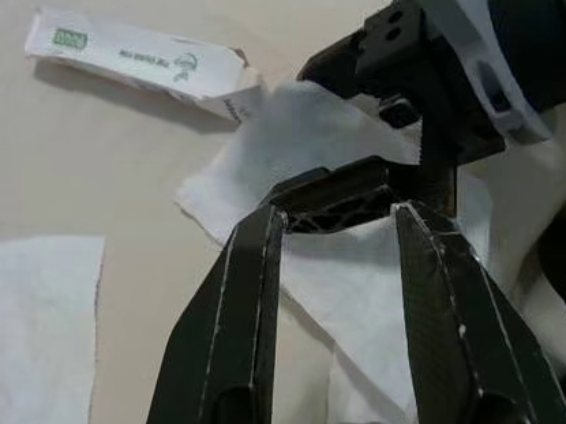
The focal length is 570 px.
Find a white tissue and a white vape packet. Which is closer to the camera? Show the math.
White tissue: at (341, 278), depth ~ 23.5 cm
White vape packet: at (207, 75), depth ~ 28.7 cm
Comparison: 23.5 < 28.7
Answer: white tissue
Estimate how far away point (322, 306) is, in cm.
23.2
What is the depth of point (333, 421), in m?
0.216
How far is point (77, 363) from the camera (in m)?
0.242
